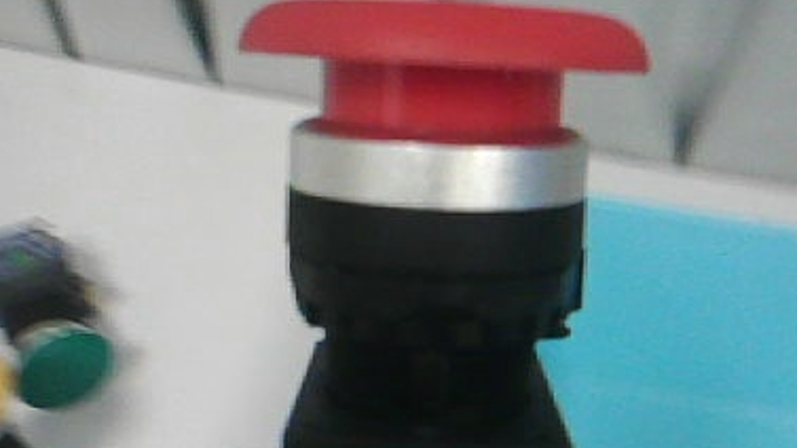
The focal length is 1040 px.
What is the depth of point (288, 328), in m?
0.45
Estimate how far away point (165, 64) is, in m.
0.54
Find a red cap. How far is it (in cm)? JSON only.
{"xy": [438, 70], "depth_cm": 8.7}
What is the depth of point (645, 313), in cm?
39.9
